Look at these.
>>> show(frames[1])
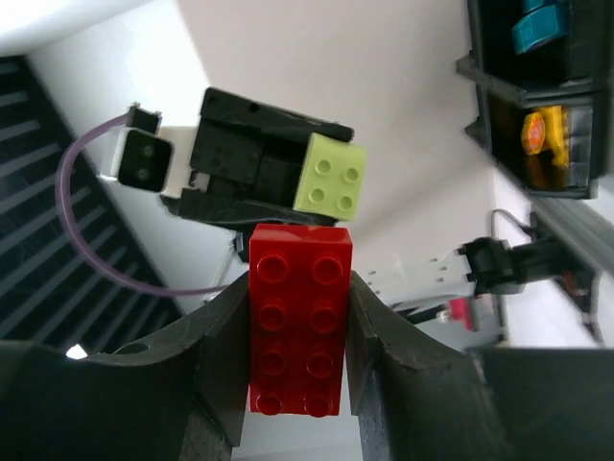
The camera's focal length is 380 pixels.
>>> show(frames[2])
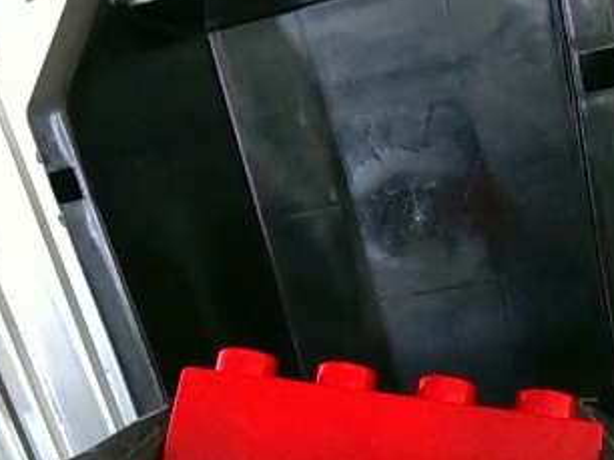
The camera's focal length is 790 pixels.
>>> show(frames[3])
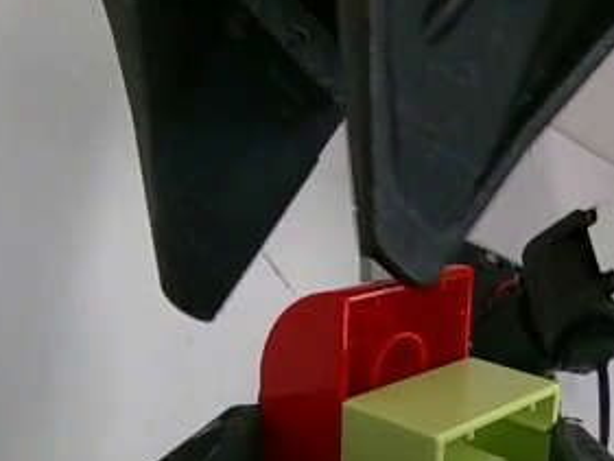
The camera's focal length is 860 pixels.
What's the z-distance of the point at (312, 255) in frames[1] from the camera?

Approx. 10.9 centimeters.

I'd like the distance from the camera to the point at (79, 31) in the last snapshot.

Approx. 58.7 centimeters.

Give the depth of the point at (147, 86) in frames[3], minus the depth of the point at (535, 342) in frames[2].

-4.4 centimeters.

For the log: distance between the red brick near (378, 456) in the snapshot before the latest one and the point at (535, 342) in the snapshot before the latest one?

Approx. 13.3 centimeters.

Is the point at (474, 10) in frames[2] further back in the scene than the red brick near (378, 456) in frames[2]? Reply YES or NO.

YES.

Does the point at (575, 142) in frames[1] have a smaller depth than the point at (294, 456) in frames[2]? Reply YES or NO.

NO.

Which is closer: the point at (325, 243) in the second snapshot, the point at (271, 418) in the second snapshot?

The point at (271, 418) in the second snapshot.

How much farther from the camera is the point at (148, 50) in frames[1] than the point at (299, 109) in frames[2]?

305.1 centimeters.

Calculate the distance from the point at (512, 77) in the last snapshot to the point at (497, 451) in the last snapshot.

Approx. 6.0 centimeters.

